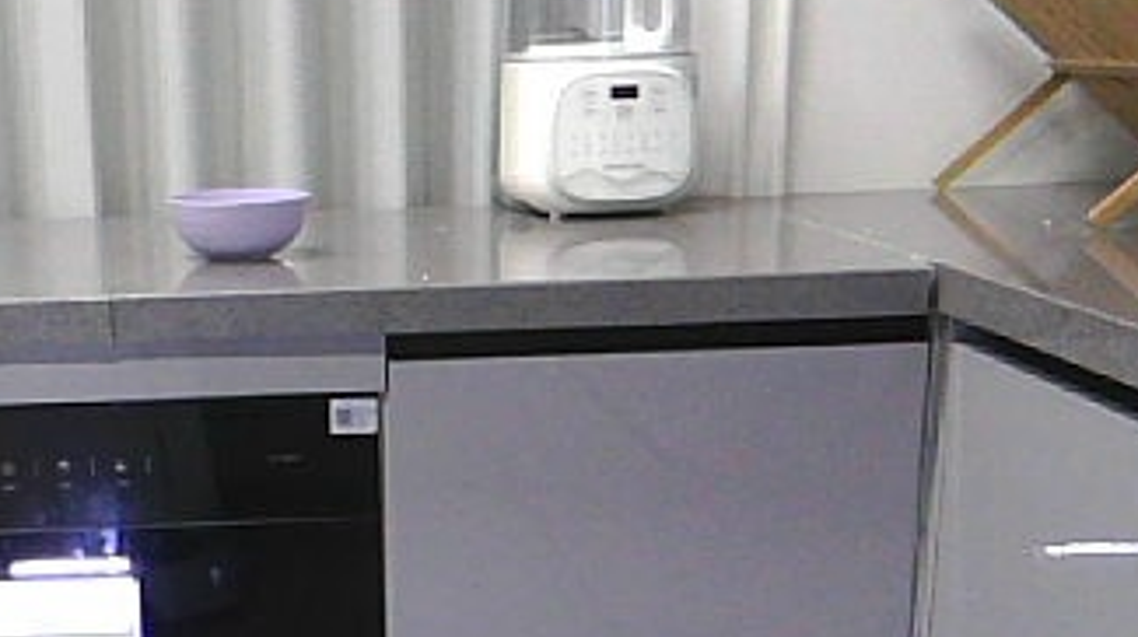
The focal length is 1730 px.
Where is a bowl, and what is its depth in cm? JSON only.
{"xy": [232, 225], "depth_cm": 154.7}
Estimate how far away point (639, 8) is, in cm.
183.3
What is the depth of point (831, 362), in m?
1.452
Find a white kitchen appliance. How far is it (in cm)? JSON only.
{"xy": [597, 68], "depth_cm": 179.0}
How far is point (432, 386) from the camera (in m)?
1.442
